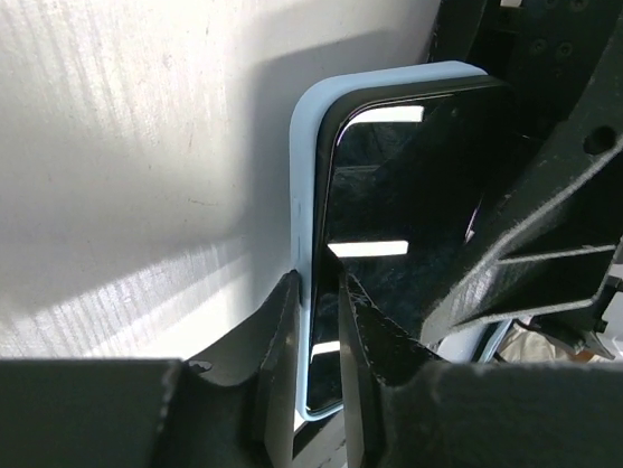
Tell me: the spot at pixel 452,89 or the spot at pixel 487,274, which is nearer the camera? The spot at pixel 452,89.
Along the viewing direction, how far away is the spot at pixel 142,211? 4.3 inches.
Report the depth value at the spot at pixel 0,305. 3.7 inches.
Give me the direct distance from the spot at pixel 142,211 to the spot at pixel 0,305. 1.4 inches.
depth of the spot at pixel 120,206 4.1 inches.
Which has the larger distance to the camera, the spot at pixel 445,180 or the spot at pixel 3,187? The spot at pixel 445,180.
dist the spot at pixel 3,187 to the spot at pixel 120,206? 1.0 inches.
